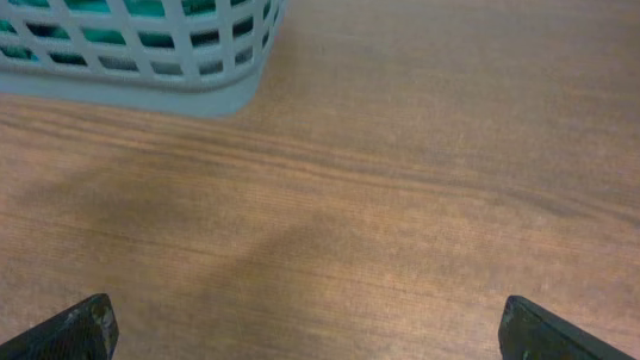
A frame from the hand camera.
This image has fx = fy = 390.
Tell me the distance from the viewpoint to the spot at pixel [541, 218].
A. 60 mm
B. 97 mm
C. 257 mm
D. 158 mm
C

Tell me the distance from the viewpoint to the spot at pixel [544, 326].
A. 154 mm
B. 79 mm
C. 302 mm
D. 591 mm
B

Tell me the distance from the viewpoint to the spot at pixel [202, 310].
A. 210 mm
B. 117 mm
A

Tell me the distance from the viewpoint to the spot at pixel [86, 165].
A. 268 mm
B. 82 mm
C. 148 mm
A

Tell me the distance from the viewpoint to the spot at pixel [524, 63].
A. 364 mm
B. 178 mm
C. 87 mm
A

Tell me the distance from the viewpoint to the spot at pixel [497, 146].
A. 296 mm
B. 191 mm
A

